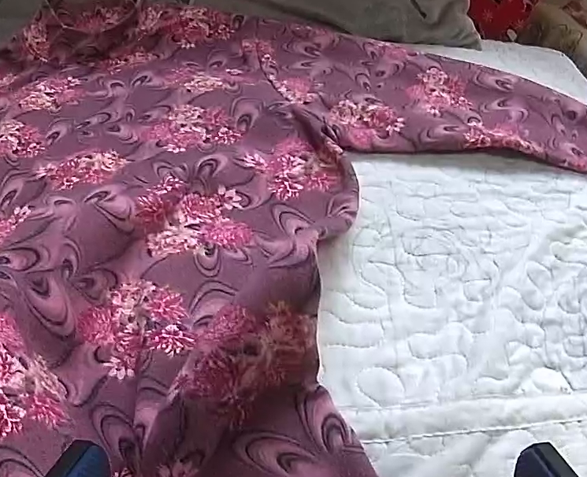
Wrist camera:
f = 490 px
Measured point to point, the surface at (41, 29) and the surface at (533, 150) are 48.9 cm apart.
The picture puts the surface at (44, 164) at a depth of 30.9 cm.
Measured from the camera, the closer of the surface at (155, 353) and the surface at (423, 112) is the surface at (155, 353).
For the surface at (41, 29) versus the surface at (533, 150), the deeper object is the surface at (41, 29).
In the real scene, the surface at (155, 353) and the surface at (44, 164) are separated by 18.2 cm, point to point.
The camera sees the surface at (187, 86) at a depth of 38.2 cm.
